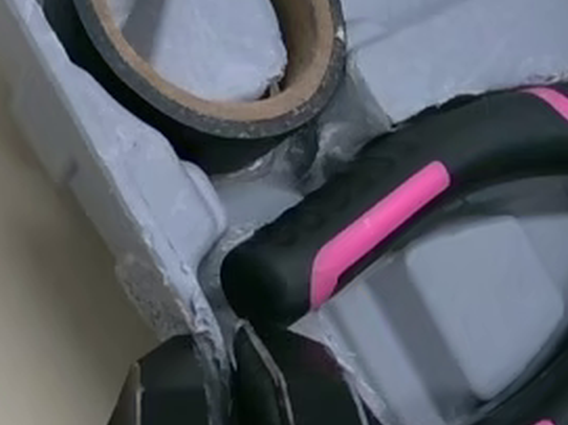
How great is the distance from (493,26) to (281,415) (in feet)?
0.309

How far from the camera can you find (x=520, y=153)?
12.5cm

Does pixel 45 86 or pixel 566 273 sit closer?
pixel 45 86

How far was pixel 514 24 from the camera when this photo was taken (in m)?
0.147

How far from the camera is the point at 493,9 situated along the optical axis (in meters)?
0.146

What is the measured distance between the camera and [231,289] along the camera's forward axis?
0.100 meters

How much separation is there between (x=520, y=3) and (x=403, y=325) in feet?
0.208

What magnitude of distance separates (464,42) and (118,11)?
58 mm

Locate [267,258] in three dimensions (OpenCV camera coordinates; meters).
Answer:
(-0.002, 0.006, 0.099)

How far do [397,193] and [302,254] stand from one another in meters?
0.019

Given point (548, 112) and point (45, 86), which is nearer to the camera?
point (45, 86)

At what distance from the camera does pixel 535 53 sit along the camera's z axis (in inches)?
5.75

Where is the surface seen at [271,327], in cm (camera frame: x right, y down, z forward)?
(-0.1, 1.3, 9.1)

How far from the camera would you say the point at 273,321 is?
10.0cm

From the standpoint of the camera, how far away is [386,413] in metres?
0.118

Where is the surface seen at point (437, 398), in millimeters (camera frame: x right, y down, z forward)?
(23, 28, 122)

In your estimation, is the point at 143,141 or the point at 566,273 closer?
the point at 143,141

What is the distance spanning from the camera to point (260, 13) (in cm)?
11.8

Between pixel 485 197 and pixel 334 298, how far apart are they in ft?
0.101

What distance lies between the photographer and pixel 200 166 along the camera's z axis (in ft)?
0.363
